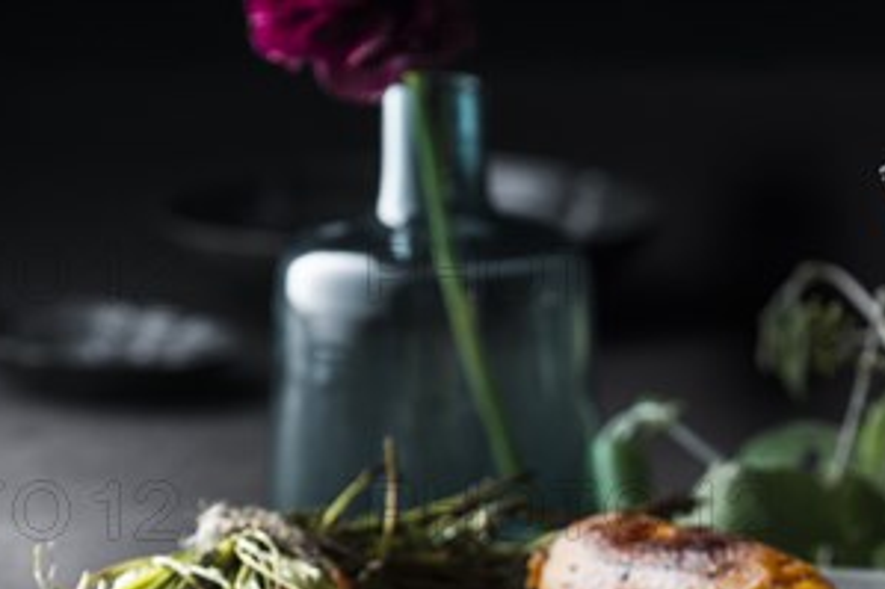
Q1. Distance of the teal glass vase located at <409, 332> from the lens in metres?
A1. 1.21 m

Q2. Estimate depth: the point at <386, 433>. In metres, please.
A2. 1.22 m

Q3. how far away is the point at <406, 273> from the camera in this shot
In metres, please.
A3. 1.21 m

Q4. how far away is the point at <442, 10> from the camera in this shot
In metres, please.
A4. 1.17 m

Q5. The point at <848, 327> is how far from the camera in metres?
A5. 1.26 m

